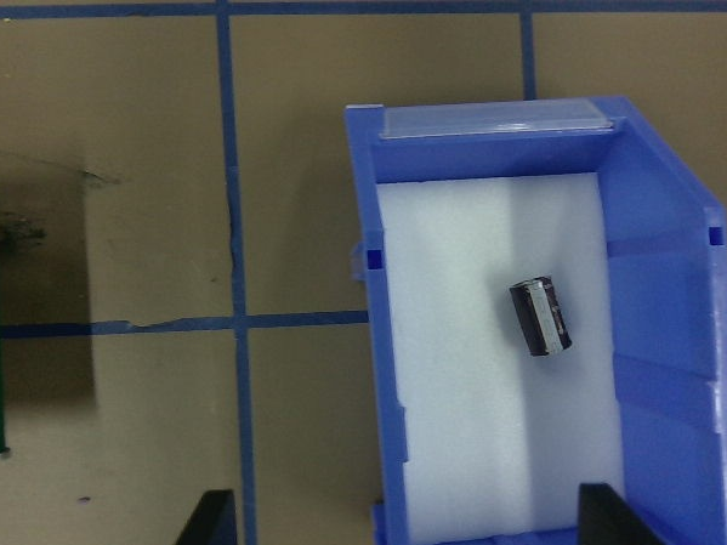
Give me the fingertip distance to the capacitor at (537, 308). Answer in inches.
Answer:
about 11.5 inches
